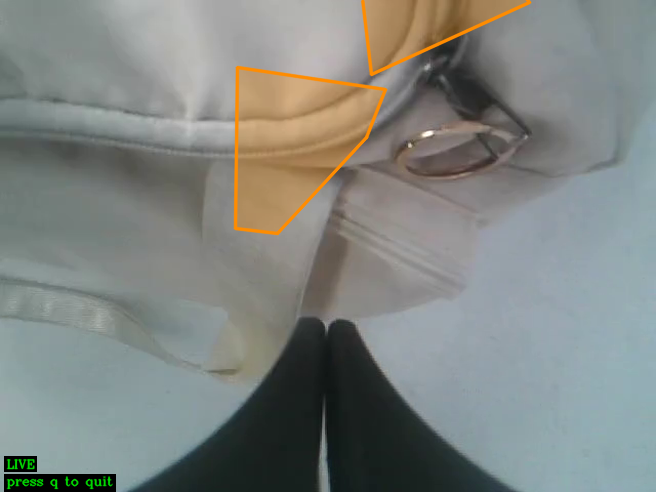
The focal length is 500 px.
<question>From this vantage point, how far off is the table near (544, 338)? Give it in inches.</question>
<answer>11.3 inches</answer>
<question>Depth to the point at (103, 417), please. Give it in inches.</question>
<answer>10.8 inches</answer>
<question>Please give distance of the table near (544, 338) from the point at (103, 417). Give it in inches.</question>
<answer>9.7 inches</answer>
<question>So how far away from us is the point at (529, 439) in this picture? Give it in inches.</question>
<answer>11.6 inches</answer>
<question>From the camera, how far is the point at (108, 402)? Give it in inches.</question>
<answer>10.8 inches</answer>
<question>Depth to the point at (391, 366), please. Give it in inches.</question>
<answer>11.2 inches</answer>
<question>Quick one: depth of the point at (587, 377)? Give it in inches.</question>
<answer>11.5 inches</answer>
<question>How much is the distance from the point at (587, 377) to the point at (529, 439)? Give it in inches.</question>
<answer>1.9 inches</answer>
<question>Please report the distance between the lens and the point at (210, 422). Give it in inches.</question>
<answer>10.9 inches</answer>
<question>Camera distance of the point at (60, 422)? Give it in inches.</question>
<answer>10.7 inches</answer>
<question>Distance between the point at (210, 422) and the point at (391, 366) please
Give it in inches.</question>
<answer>4.1 inches</answer>
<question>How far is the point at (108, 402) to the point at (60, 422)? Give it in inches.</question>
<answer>1.1 inches</answer>
